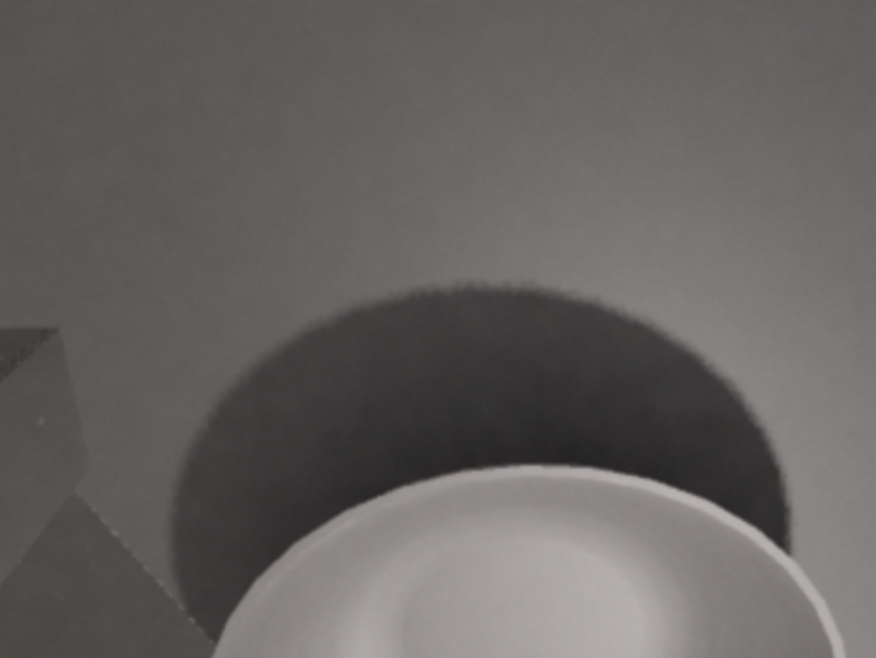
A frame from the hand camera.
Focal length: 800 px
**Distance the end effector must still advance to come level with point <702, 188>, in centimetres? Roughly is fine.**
13 centimetres

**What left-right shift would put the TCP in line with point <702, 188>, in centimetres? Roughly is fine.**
right 6 centimetres

